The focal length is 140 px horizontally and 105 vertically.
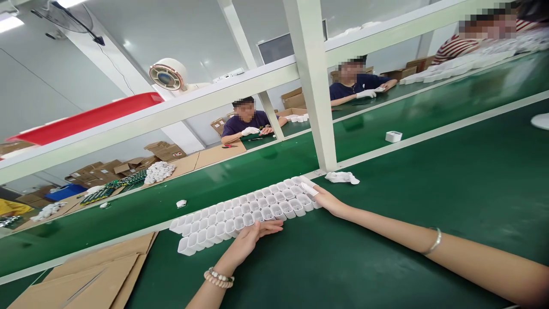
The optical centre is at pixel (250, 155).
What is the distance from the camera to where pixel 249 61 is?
590mm

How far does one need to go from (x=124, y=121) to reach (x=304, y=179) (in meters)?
0.502

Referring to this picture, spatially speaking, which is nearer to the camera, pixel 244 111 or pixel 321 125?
pixel 321 125

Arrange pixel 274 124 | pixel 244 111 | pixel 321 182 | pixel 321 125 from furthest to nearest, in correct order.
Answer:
pixel 244 111 > pixel 274 124 > pixel 321 182 > pixel 321 125

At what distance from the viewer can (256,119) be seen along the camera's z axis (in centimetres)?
119.2

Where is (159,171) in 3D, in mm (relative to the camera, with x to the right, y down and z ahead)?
(-639, 153, 955)

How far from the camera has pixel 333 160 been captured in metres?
0.449

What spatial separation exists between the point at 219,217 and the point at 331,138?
17.82 inches

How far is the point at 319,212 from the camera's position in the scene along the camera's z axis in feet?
1.195

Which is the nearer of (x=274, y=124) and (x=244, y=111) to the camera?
(x=274, y=124)

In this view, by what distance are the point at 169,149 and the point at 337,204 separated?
413.7 cm

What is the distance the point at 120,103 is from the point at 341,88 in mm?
1635

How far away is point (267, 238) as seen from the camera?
345mm

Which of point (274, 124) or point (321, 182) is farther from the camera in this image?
point (274, 124)

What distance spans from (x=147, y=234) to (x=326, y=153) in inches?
28.07

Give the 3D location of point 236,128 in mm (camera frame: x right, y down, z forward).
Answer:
(-124, -305, 1185)

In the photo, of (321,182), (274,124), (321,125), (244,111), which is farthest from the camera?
(244,111)

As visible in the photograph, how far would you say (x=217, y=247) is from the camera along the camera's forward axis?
383mm

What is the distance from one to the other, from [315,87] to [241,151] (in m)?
0.668

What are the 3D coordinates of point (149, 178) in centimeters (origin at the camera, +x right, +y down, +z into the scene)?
(-68.8, 20.6, 92.2)

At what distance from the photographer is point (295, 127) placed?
4.058ft

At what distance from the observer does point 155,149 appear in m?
3.685

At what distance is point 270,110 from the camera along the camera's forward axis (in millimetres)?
730
